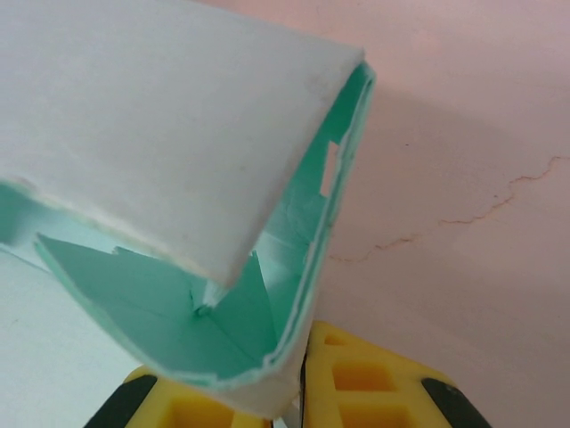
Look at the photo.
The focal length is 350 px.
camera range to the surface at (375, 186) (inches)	5.8
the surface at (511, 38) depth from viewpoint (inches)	6.7
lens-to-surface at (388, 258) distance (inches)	5.4
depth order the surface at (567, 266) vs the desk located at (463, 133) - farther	desk located at (463, 133)
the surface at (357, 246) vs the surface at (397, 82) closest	surface at (357, 246)
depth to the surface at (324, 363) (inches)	2.7
